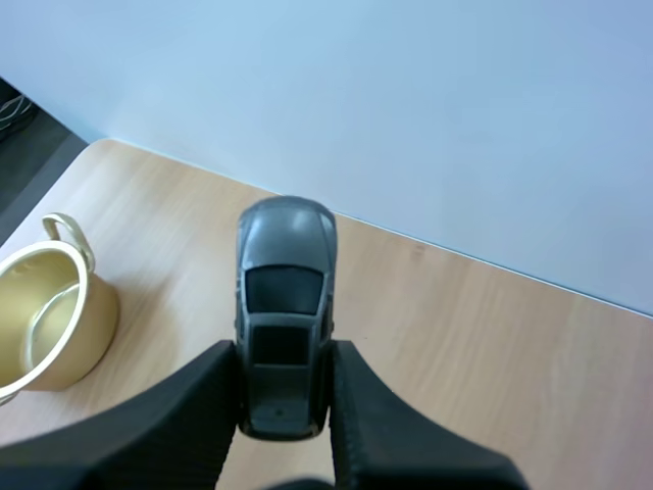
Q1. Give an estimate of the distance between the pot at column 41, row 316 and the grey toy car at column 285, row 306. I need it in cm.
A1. Approx. 48.6 centimetres

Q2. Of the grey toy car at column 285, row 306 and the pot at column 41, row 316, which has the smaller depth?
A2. The grey toy car

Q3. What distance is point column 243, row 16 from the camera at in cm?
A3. Approx. 21.0 centimetres

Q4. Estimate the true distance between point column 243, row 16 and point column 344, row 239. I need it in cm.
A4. Approx. 22.2 centimetres

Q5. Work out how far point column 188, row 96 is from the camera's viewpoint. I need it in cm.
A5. Approx. 32.5 centimetres

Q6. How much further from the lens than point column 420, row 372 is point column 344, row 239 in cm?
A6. Approx. 7.4 centimetres

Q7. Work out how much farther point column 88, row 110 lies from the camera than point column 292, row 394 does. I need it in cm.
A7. Approx. 38.8 centimetres

